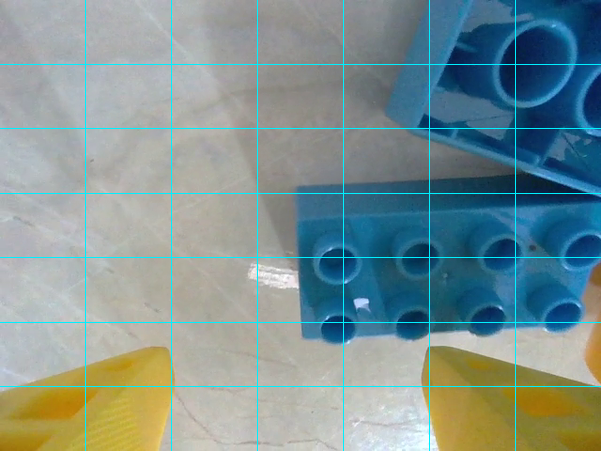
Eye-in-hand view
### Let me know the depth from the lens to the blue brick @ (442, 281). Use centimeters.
7.9 cm

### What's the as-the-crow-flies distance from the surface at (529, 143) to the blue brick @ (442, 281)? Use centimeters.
3.4 cm

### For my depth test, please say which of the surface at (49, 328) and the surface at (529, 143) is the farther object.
the surface at (49, 328)

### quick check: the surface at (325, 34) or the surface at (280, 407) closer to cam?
the surface at (325, 34)

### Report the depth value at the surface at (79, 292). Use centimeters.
10.2 cm

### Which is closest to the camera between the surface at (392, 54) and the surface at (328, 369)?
the surface at (392, 54)

